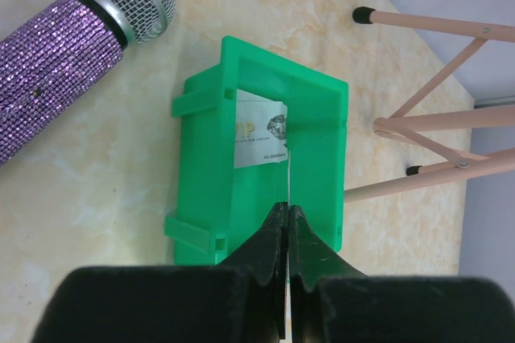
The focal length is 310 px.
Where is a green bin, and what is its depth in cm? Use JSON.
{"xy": [227, 194], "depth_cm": 18.5}
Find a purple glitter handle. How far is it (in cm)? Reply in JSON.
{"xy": [40, 68], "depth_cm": 15.3}
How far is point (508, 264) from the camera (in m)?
0.656
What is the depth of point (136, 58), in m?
0.222
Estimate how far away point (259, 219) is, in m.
0.298
